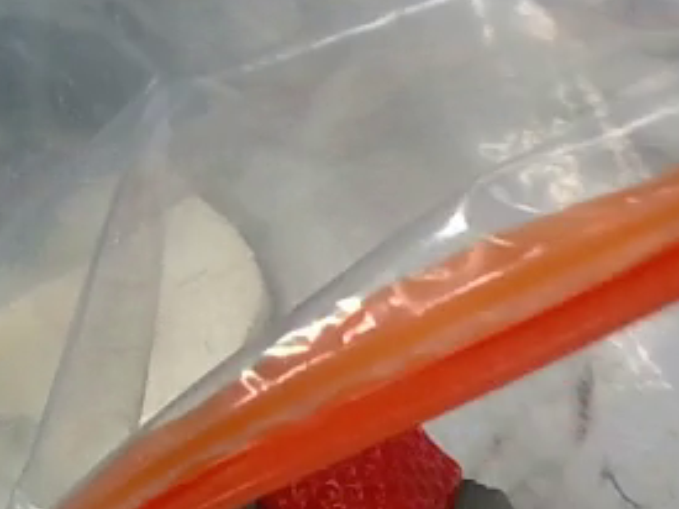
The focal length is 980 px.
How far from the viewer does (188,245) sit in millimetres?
246

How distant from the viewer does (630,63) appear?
8.27 inches

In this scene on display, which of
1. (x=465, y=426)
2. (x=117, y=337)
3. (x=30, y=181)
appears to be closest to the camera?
(x=465, y=426)

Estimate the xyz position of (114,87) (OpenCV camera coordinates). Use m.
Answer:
(-0.061, -0.045, 0.279)

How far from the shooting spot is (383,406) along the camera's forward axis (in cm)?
13.9

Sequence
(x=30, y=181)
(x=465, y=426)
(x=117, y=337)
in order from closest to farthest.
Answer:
(x=465, y=426), (x=117, y=337), (x=30, y=181)

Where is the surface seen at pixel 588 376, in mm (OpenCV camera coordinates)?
(49, 24, 185)

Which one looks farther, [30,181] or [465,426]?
[30,181]

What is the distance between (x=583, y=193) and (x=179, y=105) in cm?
11.6

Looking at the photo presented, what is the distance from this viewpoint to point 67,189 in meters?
0.271

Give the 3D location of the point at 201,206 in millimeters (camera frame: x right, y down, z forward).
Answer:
(-34, -11, 250)

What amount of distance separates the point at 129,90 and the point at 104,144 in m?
0.017

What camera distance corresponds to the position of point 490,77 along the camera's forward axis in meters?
0.226

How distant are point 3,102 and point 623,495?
0.214m

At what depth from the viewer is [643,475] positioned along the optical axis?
6.79 inches

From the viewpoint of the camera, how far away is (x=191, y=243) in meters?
0.246

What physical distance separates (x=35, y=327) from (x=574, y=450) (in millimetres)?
147

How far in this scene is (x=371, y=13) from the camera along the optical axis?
9.88 inches

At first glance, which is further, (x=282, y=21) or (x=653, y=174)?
(x=282, y=21)

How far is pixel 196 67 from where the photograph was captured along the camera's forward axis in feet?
0.882

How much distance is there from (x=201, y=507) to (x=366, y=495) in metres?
0.023

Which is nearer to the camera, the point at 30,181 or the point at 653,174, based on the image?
the point at 653,174

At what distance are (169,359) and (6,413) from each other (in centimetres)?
5.2
